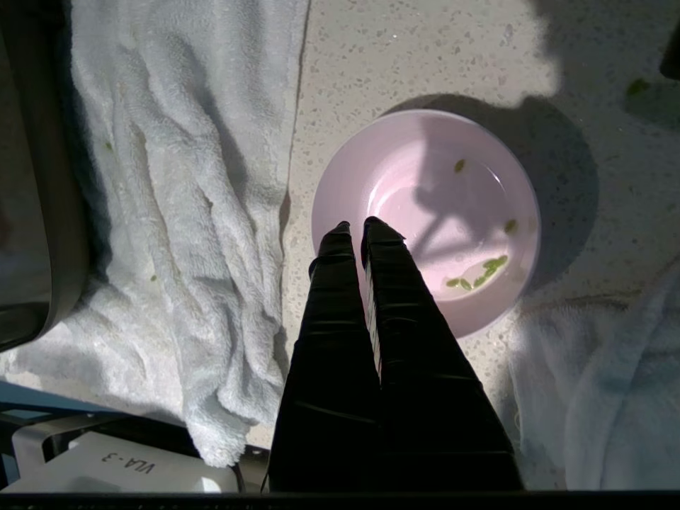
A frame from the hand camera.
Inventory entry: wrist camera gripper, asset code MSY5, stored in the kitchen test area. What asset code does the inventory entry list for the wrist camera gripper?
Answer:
The asset code listed is MSY5.
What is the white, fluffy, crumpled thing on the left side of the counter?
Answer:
A towel
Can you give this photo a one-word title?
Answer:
Countertop
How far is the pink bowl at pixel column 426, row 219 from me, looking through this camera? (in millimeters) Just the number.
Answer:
275
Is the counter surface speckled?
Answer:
Yes, the pale counter has small specks all over it.
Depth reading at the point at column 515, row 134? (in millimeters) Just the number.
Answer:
247
